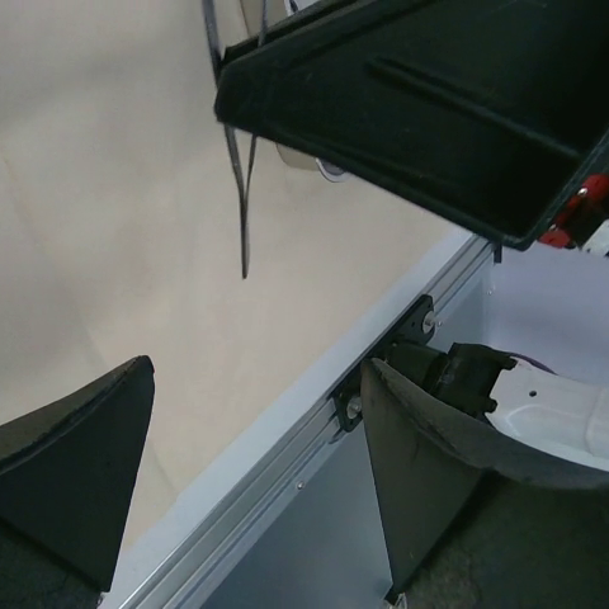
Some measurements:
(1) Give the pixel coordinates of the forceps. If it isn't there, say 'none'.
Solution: x=244, y=190
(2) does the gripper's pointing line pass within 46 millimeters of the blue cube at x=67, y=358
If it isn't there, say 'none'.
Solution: none
